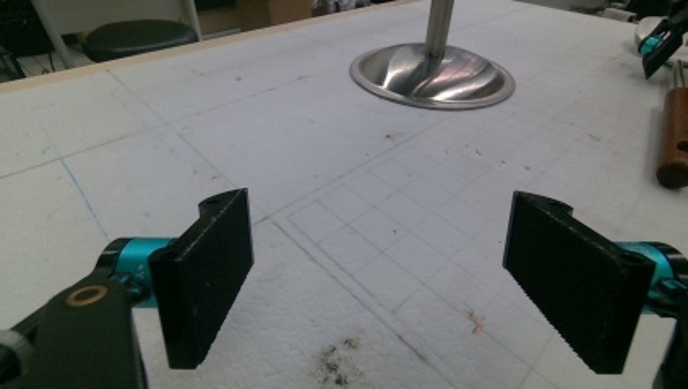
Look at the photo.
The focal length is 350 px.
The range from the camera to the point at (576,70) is 0.351 meters.
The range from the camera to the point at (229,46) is 0.377 meters.
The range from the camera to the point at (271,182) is 0.201 meters.
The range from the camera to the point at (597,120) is 0.270 meters.
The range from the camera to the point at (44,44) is 1.458 meters.
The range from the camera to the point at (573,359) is 0.128 meters.
